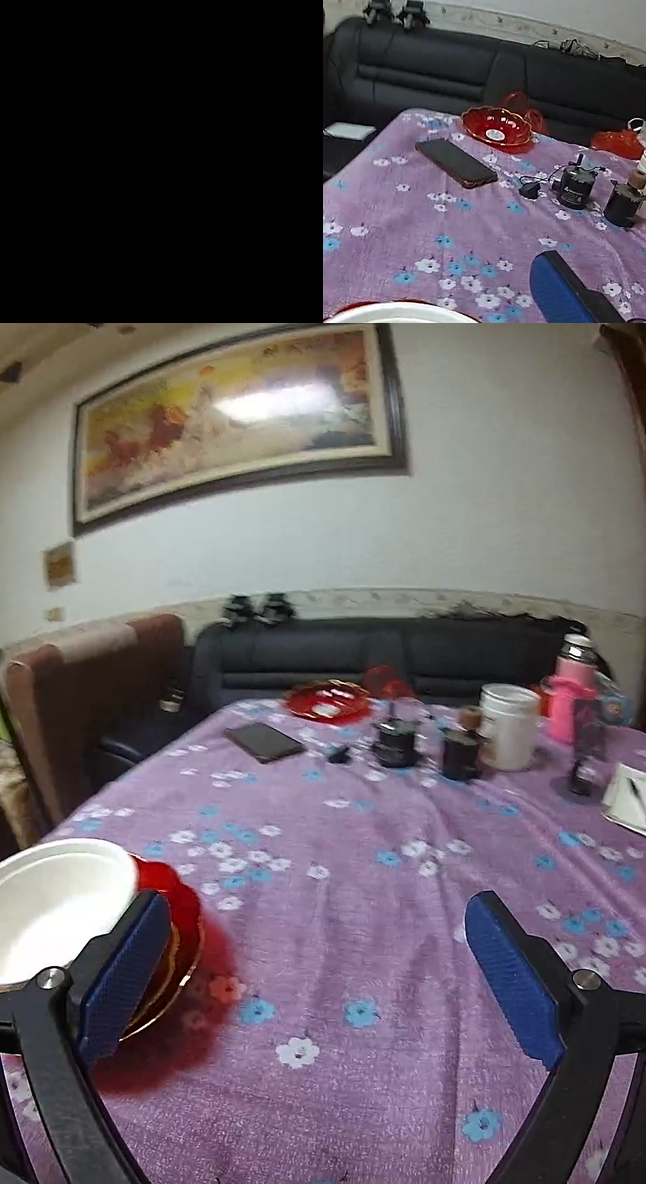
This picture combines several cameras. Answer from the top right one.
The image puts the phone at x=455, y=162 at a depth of 63.6 cm.
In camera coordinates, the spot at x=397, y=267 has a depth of 38.5 cm.
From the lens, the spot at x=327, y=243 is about 36.9 cm away.
